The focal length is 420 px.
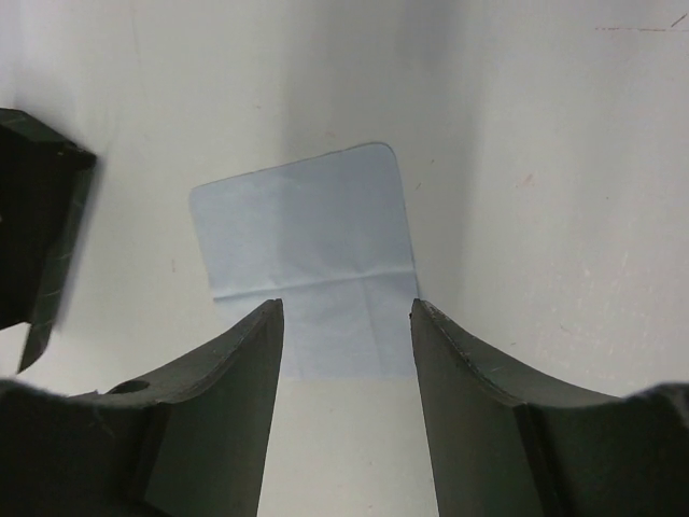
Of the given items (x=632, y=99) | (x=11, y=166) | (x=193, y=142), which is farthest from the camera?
(x=11, y=166)

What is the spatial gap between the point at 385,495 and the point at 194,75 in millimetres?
295

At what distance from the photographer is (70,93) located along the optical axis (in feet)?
0.962

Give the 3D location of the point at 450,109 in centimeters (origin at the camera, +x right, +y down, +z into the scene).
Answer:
(5.1, -7.7, 21.3)

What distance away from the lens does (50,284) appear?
0.313 meters

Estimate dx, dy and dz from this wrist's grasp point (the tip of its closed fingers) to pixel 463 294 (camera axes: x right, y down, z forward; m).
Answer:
(0.063, 0.001, 0.080)

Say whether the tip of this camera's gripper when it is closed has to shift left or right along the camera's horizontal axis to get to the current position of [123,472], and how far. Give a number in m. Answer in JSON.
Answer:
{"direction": "left", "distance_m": 0.027}

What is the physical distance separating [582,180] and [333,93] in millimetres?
136

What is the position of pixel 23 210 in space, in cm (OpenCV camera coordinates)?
(-23.4, -3.6, 29.9)

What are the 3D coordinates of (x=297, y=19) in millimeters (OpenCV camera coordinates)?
(-28, -133, 230)

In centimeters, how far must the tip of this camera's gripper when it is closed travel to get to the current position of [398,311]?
10.0

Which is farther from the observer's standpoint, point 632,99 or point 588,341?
point 588,341

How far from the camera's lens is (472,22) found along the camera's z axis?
20.1 centimetres

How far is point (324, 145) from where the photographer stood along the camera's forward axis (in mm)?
239

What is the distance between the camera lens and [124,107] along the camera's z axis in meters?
0.281

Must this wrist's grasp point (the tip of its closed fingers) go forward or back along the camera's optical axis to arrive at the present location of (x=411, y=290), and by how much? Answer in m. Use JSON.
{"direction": "forward", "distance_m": 0.090}

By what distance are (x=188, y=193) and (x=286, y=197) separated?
0.072 metres

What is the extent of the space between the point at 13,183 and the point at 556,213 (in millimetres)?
352

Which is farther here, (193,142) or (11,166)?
(11,166)

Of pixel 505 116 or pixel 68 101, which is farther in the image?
pixel 68 101

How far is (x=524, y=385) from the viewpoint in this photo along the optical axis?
0.075m

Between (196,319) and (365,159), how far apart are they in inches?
6.49

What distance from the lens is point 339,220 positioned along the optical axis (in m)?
0.245

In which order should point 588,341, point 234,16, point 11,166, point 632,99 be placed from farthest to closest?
point 11,166 → point 234,16 → point 588,341 → point 632,99

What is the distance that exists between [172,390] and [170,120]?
0.243 m

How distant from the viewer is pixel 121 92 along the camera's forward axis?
0.279m

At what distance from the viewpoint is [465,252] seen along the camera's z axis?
22.5 centimetres
